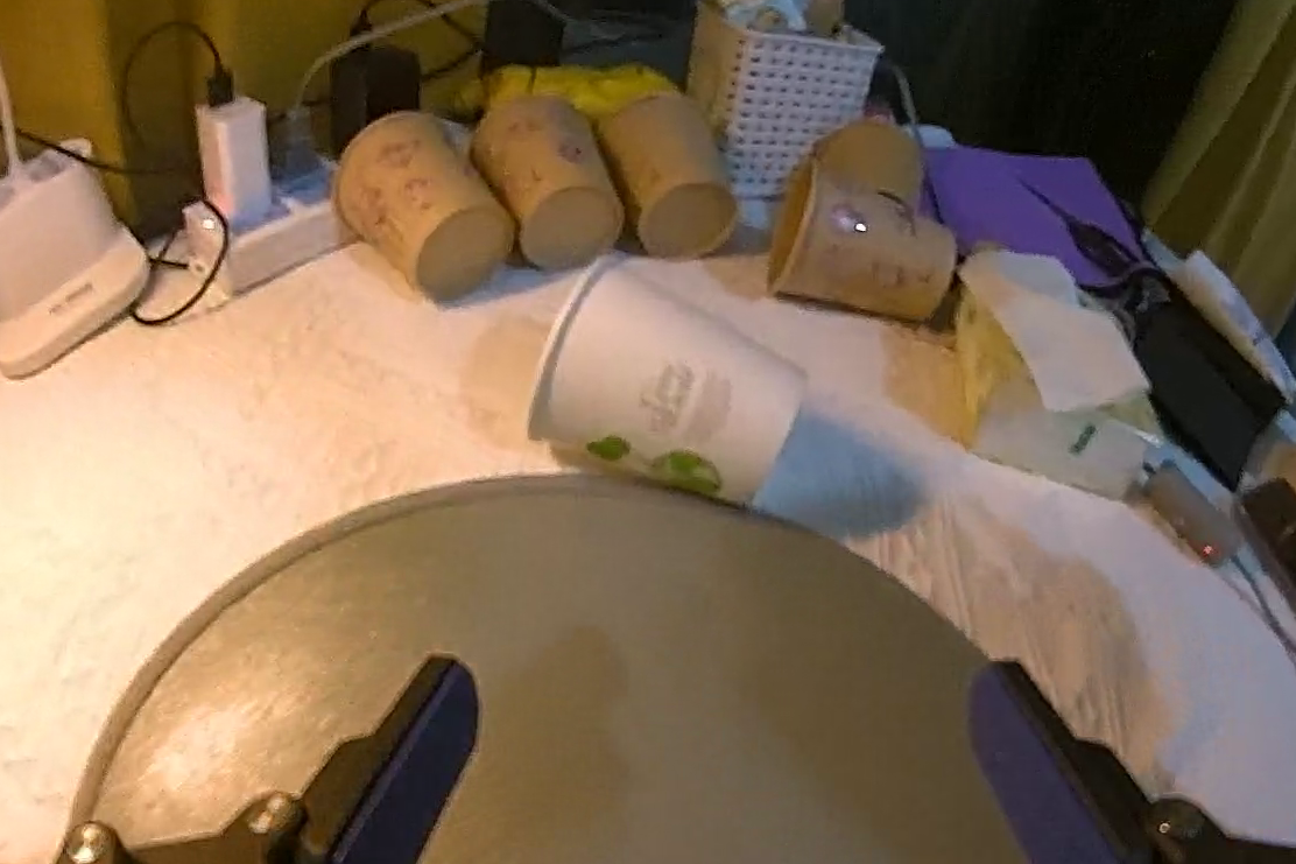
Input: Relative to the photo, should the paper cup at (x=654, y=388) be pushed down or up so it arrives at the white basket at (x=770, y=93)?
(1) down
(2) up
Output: 2
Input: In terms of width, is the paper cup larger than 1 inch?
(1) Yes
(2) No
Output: 1
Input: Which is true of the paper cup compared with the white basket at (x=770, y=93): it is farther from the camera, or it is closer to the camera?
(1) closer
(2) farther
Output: 1
